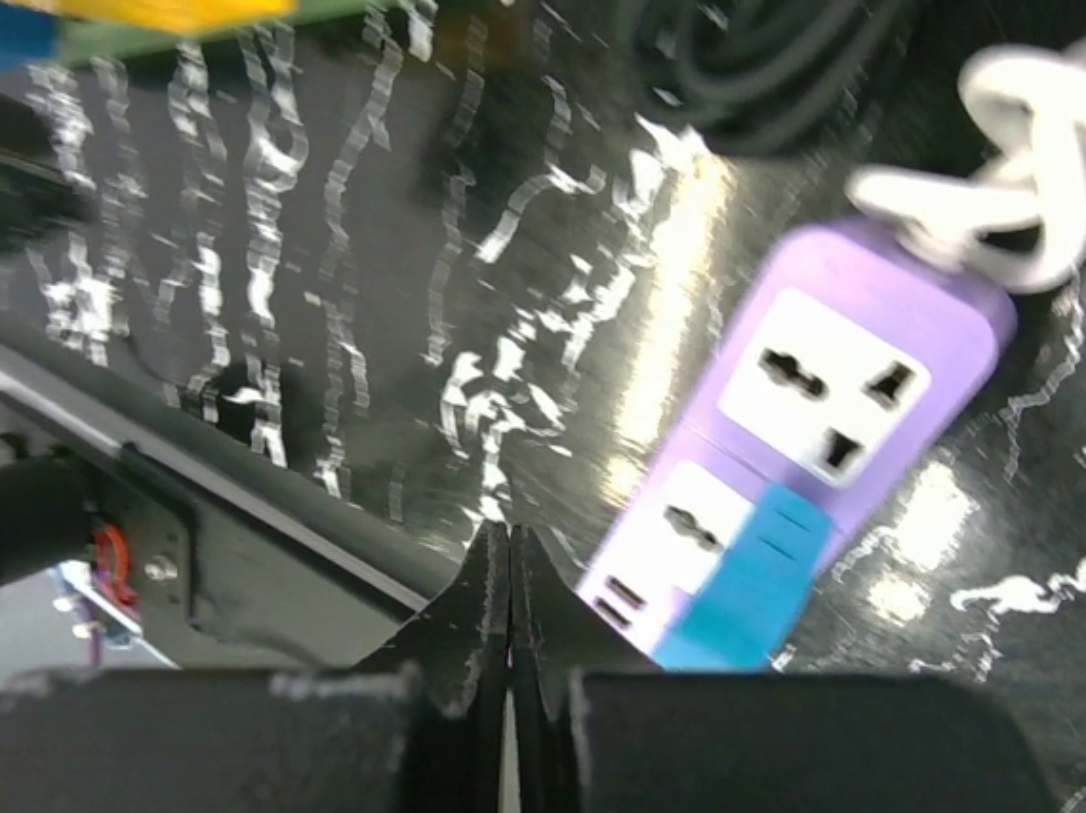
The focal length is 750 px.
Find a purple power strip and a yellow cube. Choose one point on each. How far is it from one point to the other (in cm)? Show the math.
Purple power strip: at (860, 347), depth ≈ 15.7 cm
Yellow cube: at (187, 8), depth ≈ 21.5 cm
Gap across the image ≈ 20.0 cm
Depth gap = 21.5 − 15.7 = 5.8 cm
Straight-line distance = √(gap across the image² + depth gap²) = √(20.0² + 5.8²) = 20.8 cm
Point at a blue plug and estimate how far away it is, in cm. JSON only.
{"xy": [736, 619], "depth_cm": 14.6}
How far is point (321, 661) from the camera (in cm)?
35.7
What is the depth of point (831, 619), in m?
0.22
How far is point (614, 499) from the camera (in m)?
0.25
